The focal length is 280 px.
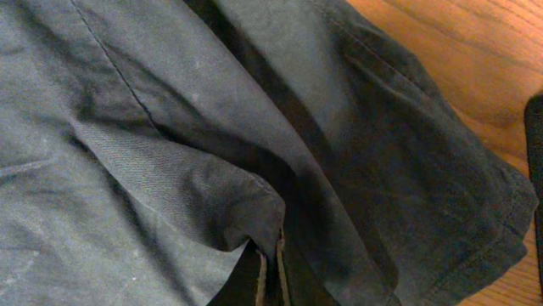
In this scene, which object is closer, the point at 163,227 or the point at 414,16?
the point at 163,227

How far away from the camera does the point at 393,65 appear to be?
0.455 feet

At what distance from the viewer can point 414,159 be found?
139mm

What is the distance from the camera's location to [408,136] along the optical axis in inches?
5.46

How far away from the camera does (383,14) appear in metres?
0.145

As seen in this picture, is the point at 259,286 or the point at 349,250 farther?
the point at 349,250

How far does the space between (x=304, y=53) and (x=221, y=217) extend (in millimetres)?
88

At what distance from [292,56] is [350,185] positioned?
0.071 meters

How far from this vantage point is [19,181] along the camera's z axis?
12.1 centimetres

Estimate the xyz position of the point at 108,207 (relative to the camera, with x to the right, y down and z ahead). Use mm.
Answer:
(-73, 25, 124)

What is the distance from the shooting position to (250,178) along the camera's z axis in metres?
0.124

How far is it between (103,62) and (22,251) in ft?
0.296

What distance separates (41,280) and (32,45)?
103 mm

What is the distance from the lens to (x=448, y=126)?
0.443 feet

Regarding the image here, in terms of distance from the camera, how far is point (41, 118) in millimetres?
121

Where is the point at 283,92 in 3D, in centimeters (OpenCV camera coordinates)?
(0.7, -3.0, 13.7)

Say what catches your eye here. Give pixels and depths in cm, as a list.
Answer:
- cloth (212, 195): 12.3 cm

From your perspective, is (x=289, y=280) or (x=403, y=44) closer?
(x=289, y=280)
